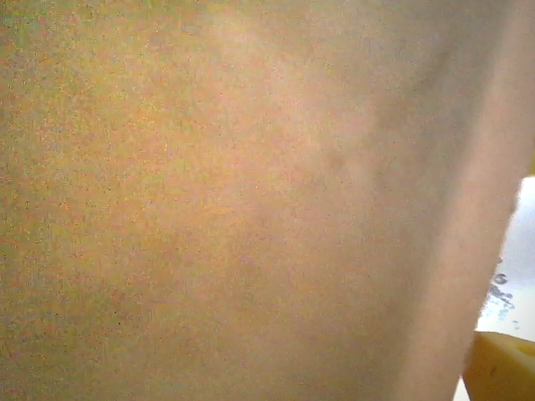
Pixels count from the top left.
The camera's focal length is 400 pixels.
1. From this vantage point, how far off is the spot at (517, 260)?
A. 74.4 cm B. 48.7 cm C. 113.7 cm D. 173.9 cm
B
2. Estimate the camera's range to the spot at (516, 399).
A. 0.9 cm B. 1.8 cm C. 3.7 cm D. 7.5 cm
D
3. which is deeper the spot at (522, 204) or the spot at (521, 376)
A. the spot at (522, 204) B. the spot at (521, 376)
A
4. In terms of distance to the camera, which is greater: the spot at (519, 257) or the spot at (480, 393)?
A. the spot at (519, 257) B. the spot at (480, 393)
A
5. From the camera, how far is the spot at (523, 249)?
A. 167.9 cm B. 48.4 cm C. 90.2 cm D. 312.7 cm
B
